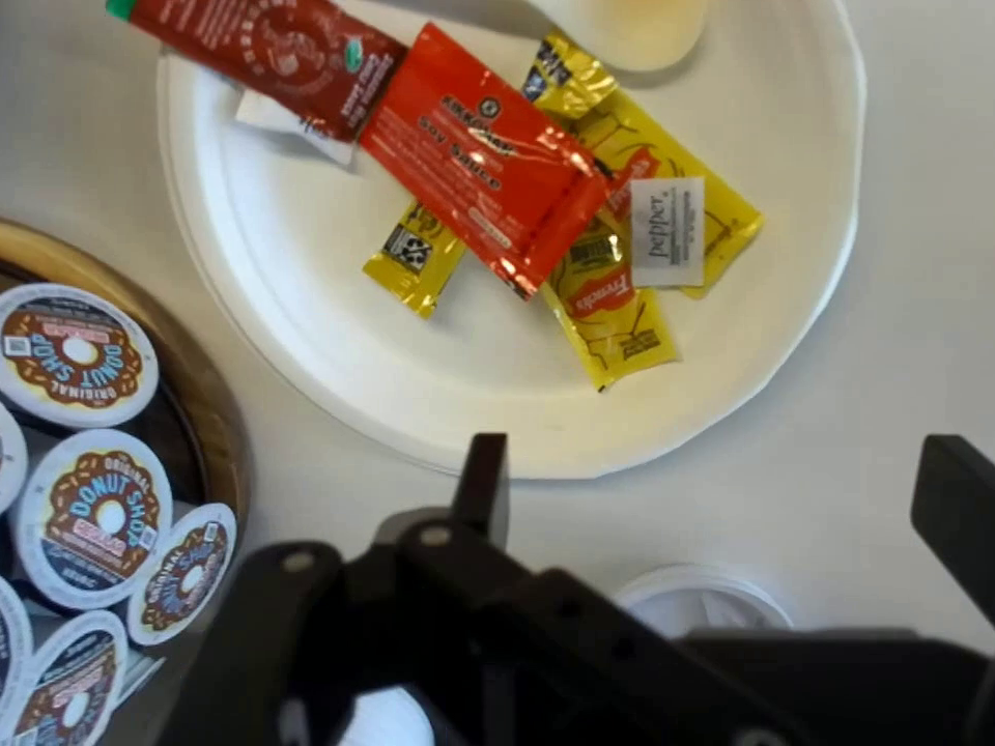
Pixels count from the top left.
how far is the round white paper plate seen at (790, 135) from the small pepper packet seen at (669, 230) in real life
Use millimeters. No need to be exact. 49 mm
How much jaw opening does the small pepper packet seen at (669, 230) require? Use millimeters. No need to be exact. 25 mm
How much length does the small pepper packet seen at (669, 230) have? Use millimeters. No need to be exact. 37 mm
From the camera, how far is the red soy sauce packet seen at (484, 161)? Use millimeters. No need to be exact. 236 mm
